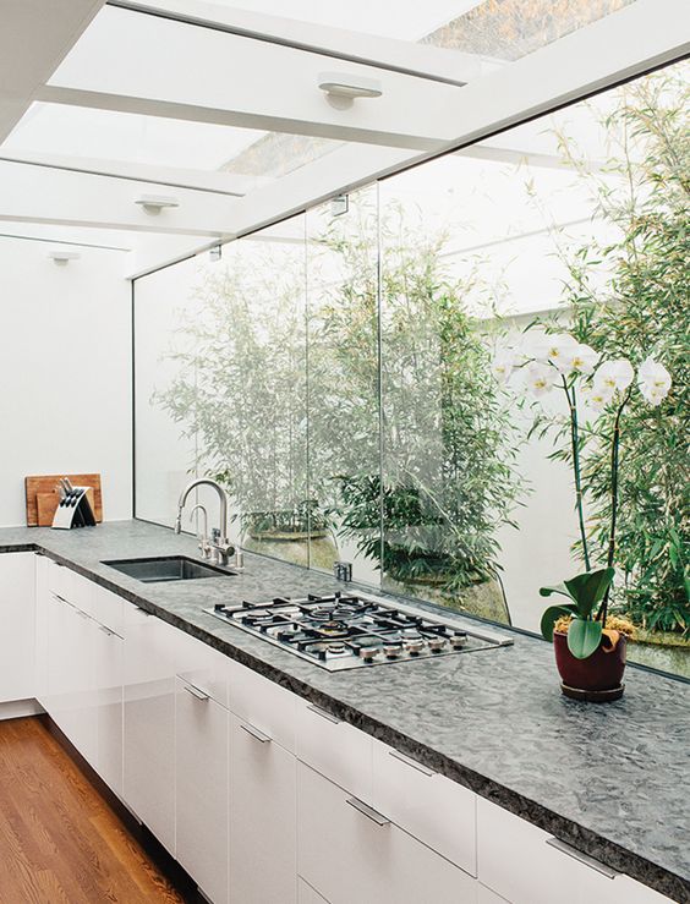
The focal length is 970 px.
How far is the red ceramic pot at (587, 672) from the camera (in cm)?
202.5
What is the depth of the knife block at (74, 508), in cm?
519.9
